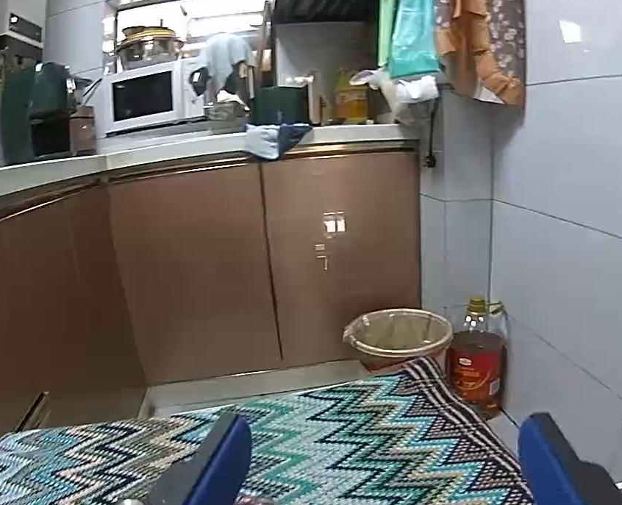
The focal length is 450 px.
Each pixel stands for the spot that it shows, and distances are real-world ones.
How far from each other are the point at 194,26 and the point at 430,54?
1.208 m

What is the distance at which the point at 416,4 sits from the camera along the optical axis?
3.360 feet

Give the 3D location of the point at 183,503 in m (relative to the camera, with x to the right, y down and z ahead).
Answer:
(-0.027, 0.047, 0.076)

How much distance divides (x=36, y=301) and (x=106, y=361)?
35.8 cm

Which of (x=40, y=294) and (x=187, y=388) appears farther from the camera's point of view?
(x=187, y=388)

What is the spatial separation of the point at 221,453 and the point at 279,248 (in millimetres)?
1209

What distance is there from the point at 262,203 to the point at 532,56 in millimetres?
803

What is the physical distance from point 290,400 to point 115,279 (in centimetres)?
87.7

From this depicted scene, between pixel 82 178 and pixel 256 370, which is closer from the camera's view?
pixel 82 178

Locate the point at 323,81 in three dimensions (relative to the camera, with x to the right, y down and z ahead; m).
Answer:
(0.031, -0.693, 1.750)

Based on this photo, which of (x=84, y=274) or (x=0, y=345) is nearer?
(x=0, y=345)

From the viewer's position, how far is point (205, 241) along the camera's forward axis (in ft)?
4.166

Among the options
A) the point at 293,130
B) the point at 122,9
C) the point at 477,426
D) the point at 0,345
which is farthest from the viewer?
the point at 122,9

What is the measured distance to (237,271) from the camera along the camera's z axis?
1302 millimetres

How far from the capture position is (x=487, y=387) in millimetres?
1124

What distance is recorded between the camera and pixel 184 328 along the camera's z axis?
4.341ft

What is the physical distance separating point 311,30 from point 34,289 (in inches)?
57.11

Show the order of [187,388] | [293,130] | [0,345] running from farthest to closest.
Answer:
[187,388], [293,130], [0,345]

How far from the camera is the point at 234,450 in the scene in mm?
102

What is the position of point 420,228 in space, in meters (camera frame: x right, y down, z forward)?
(0.327, -0.076, 1.339)

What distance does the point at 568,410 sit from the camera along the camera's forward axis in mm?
857

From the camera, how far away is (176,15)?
171.1 centimetres

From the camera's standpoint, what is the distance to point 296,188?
126.7 centimetres
